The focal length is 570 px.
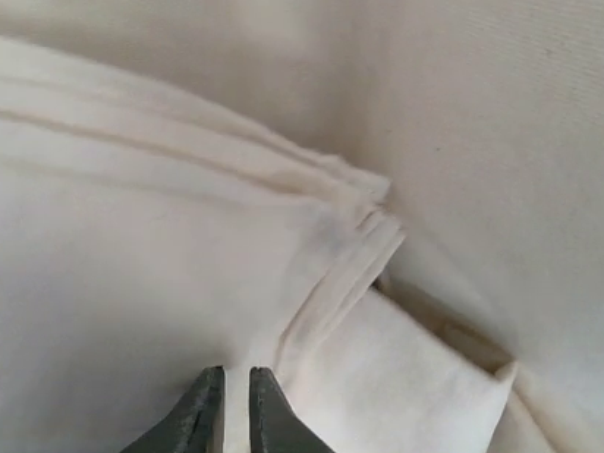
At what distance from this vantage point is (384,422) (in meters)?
0.167

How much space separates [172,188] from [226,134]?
0.057 ft

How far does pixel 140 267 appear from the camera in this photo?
0.130m

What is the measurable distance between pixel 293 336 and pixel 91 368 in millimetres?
53

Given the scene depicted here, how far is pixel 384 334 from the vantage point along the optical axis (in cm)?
16.2

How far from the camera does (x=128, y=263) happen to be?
0.128 meters

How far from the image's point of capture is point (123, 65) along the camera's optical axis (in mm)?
122

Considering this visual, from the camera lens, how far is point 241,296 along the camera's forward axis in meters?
0.143

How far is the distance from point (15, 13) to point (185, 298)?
0.069 m

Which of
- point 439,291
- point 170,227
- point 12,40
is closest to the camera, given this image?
point 12,40

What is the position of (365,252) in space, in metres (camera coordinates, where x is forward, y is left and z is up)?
(0.150, -0.016, -0.007)

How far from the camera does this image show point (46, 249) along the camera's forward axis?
119 mm

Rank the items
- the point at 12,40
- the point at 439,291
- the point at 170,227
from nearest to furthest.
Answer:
1. the point at 12,40
2. the point at 170,227
3. the point at 439,291

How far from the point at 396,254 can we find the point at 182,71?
0.073 metres

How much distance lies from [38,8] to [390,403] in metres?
0.134

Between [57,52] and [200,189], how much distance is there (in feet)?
0.133

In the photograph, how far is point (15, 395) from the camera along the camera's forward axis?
11.9 cm

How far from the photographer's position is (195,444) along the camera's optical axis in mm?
91

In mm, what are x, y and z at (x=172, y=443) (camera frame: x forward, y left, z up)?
(90, 21, -36)

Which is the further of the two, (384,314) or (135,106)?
(384,314)

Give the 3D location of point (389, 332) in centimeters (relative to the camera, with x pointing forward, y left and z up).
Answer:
(16.2, -2.5, -3.0)

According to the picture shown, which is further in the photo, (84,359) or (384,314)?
(384,314)

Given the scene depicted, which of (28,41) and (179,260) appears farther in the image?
(179,260)
